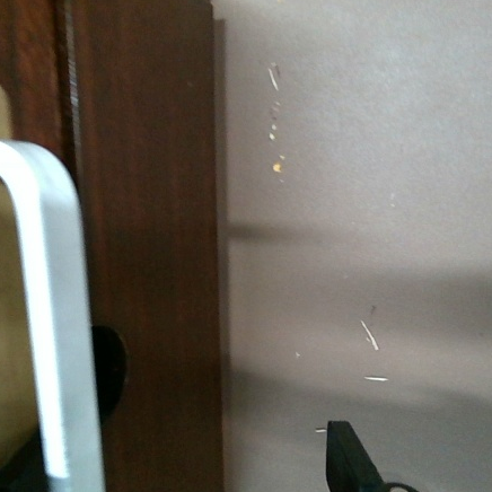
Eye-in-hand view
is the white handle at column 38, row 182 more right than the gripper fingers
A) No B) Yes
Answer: A
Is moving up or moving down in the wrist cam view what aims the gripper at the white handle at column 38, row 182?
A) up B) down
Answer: A
